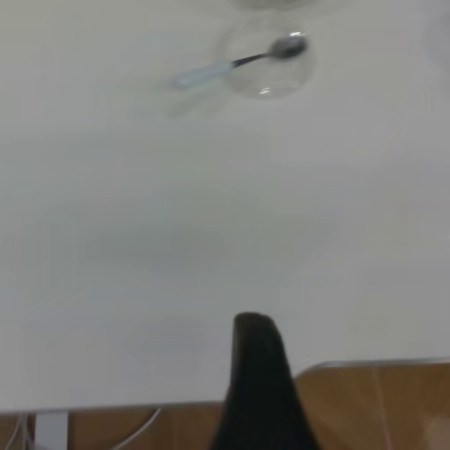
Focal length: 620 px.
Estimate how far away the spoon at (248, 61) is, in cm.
59.7
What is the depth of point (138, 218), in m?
0.514
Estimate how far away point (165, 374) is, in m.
0.460
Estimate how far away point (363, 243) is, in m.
0.502
